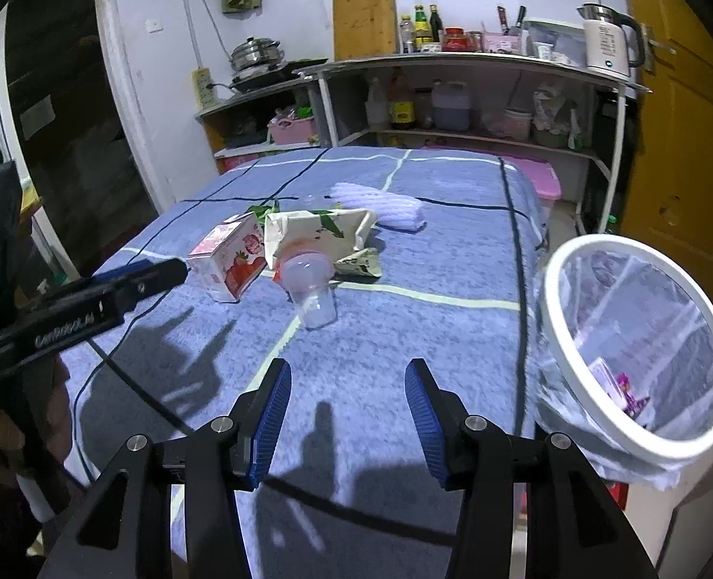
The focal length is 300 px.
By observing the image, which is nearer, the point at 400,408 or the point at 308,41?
the point at 400,408

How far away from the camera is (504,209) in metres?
0.294

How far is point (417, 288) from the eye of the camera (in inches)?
8.74

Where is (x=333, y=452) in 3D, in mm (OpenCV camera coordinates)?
(-12, 85, 138)

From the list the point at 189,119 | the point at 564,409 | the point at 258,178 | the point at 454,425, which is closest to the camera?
the point at 454,425

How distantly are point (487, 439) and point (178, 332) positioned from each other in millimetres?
246

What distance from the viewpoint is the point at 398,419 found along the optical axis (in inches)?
5.80

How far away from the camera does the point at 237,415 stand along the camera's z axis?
78 millimetres

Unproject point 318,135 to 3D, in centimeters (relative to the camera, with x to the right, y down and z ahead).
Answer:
(-13.6, -57.8, 100.4)

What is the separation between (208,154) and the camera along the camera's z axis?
1282 mm

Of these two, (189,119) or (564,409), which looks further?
(189,119)

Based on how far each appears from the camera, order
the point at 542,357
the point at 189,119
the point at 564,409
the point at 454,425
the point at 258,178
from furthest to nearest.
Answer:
1. the point at 189,119
2. the point at 258,178
3. the point at 542,357
4. the point at 564,409
5. the point at 454,425

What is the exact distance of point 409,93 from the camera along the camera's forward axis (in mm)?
1041

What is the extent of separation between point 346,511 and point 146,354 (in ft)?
0.676

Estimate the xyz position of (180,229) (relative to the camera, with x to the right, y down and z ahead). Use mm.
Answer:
(-267, -93, 392)

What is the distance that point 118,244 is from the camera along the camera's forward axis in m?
2.041

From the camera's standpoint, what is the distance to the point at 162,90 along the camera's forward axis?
92.7 centimetres

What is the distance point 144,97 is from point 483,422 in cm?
155.8

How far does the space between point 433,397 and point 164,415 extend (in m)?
0.180

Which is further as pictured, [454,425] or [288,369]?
[288,369]

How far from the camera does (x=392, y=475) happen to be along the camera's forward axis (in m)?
0.125

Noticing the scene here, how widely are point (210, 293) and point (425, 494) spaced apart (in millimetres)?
228

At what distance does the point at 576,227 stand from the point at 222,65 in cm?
194.3
